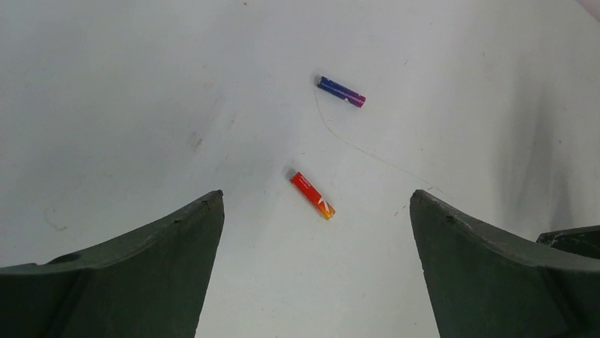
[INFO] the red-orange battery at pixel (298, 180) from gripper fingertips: 3.9in
